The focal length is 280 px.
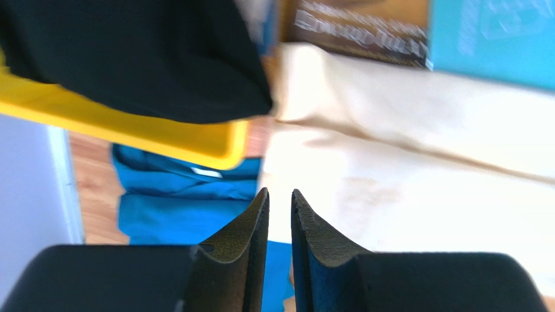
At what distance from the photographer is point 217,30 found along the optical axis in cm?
19.1

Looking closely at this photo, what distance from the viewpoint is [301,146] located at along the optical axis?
0.903 ft

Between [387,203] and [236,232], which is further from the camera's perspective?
[387,203]

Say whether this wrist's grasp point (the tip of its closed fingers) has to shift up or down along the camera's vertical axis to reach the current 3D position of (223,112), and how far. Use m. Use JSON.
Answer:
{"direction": "up", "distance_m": 0.052}

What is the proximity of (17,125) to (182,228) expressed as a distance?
0.24m

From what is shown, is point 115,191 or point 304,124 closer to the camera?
point 304,124

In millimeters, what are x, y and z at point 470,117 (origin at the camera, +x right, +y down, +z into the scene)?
(159, -35, 234)

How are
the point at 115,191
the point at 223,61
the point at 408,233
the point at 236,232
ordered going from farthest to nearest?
the point at 115,191
the point at 408,233
the point at 223,61
the point at 236,232

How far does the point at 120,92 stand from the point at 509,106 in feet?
0.97

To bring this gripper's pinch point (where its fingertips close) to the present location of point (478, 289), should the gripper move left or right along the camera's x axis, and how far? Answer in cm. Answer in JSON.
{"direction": "right", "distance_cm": 2.2}

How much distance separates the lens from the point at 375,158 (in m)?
0.27

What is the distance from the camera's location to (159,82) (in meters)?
0.19

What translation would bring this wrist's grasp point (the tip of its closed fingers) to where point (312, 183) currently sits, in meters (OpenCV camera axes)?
(0.033, 0.006, 0.142)

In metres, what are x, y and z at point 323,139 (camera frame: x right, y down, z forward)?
(0.040, -0.019, 0.268)

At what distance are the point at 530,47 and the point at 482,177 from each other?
0.378 ft

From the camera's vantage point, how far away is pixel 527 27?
0.19m

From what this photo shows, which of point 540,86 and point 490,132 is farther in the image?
point 490,132

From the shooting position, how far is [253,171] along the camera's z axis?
29.0 cm

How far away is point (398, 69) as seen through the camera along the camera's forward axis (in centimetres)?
22.0

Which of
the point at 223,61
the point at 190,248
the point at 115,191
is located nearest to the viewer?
the point at 190,248

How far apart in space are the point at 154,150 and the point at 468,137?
27.1 cm

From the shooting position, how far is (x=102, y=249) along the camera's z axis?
3.3cm

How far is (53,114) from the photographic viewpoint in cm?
23.9

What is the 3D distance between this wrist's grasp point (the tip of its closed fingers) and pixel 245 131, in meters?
0.09

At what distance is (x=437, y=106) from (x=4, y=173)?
47.9 cm

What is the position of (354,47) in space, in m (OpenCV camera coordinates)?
(0.057, -0.087, 0.218)

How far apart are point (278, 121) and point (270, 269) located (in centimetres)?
16.6
